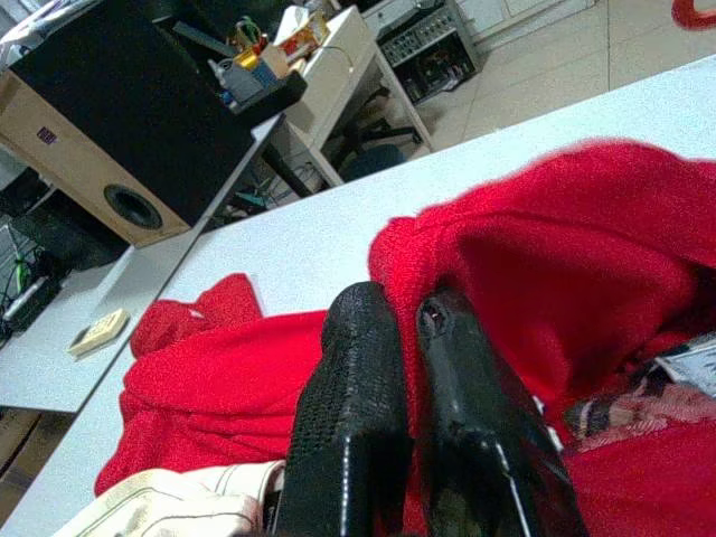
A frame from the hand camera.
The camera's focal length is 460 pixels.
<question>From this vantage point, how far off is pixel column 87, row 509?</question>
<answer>12.8 inches.</answer>
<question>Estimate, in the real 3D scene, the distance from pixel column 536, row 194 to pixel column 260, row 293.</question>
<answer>18.5 inches.</answer>
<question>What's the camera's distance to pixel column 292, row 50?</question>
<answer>47.9 inches.</answer>
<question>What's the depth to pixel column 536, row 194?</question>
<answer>3.8 inches.</answer>
